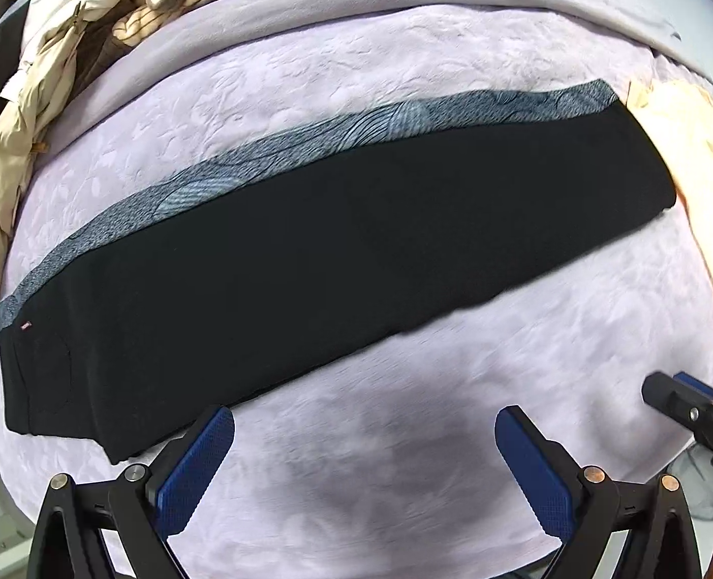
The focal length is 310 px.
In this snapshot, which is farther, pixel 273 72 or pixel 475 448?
pixel 273 72

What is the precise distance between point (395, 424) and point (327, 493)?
0.070 meters

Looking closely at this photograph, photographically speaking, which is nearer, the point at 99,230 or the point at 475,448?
the point at 475,448

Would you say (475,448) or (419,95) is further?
(419,95)

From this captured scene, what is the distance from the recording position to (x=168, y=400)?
0.193 m

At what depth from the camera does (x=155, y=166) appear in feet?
0.750

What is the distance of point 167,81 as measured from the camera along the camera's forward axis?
23.4 centimetres

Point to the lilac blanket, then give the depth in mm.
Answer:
(360,477), 180 mm

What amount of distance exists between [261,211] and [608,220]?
0.275 meters

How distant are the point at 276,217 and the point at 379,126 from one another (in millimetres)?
105

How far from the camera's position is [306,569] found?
0.163 meters

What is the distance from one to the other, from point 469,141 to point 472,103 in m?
0.042

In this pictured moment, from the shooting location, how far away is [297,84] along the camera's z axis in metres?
0.225

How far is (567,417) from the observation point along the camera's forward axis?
6.54 inches

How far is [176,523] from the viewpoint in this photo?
56 mm

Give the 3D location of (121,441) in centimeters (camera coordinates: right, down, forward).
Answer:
(-20.6, 12.6, 18.9)

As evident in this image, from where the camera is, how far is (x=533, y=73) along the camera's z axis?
0.695 ft

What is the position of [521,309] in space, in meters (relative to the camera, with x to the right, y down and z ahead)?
(0.110, 0.011, 0.188)
